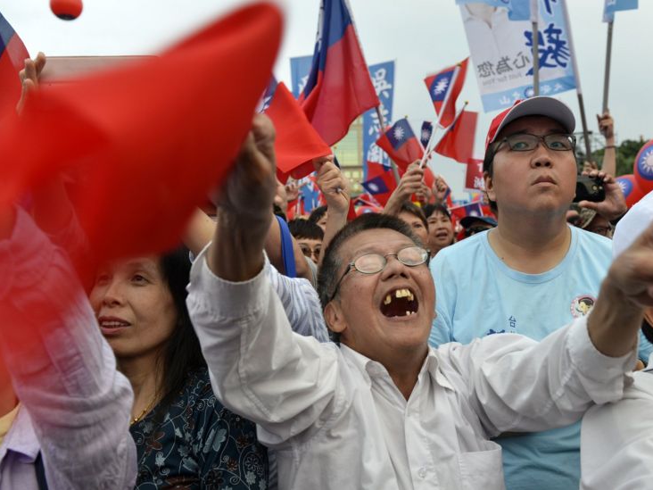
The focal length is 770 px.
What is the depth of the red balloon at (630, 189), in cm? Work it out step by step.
Edges: (618, 176), (631, 206)
True span: about 31.2 cm
Span in the image = sqrt((631 - 618)^2 + (206 - 176)^2) = 33 px
Distance from the camera = focal length * true span / span in the image = 770 * 31.2 / 33 = 728.0 cm
